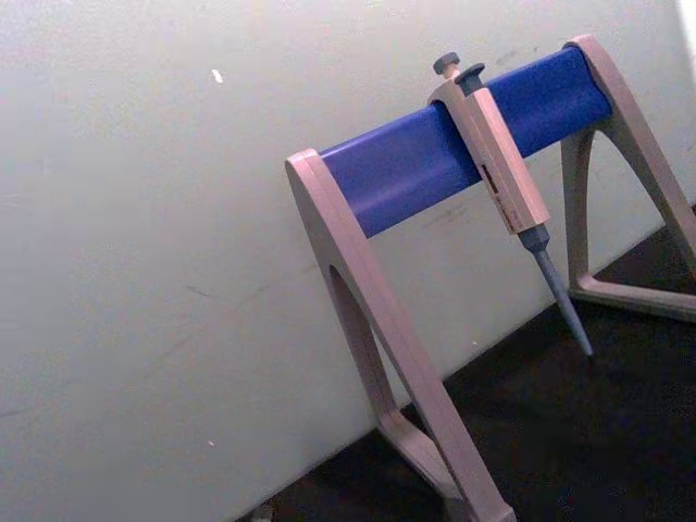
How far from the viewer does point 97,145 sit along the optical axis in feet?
1.038

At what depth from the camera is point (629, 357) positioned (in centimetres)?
27.9

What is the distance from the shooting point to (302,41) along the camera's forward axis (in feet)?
1.148

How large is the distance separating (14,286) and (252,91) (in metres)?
0.232

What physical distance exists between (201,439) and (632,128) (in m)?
0.398

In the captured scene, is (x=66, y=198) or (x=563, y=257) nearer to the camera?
(x=66, y=198)

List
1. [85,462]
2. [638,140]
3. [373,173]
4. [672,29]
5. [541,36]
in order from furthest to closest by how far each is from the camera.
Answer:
[672,29]
[541,36]
[85,462]
[638,140]
[373,173]

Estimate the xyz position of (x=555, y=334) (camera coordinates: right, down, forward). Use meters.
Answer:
(0.162, 0.063, 0.336)

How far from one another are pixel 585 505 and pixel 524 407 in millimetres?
77

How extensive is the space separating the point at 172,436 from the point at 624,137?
0.405 meters

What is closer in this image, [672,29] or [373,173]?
[373,173]

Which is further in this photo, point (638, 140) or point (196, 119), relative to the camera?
point (196, 119)

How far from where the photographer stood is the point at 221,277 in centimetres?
36.2

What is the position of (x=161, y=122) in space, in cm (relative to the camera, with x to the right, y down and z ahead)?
(-14.5, -10.2, 32.8)

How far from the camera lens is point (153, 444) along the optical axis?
1.203 ft

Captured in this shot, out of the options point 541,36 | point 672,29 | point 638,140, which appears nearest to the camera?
point 638,140

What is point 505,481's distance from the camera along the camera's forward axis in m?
0.237

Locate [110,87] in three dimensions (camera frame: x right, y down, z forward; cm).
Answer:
(-17.6, -12.3, 31.3)

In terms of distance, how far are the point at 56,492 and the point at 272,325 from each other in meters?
0.219

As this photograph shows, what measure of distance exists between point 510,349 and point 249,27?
1.077ft

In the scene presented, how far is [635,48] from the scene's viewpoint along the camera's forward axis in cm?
45.4

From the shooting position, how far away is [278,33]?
343mm

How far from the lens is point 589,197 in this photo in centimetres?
46.6
